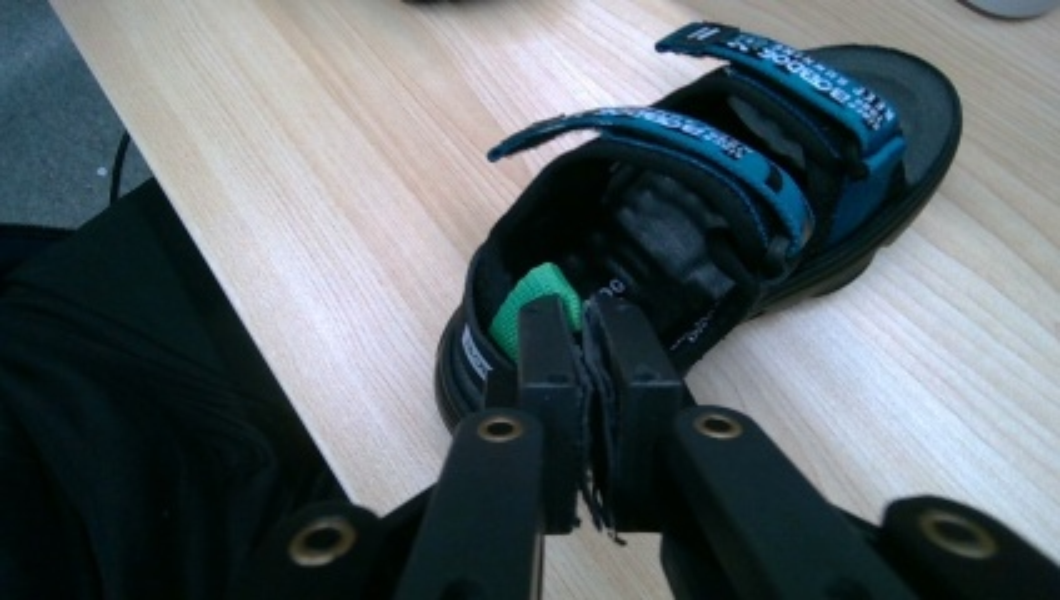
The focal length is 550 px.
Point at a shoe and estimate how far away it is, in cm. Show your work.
Location: (716, 213)
Endpoints: (619, 107), (737, 322)
Apparent span = √((737 - 619)² + (322 - 107)²) = 245 px
Real span ≈ 6.2 cm
Distance from the camera = focal length × real span / apparent span = 550 × 6.2 / 245 = 13.9 cm
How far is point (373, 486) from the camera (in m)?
0.186
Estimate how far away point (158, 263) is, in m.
0.295
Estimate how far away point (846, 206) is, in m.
0.160
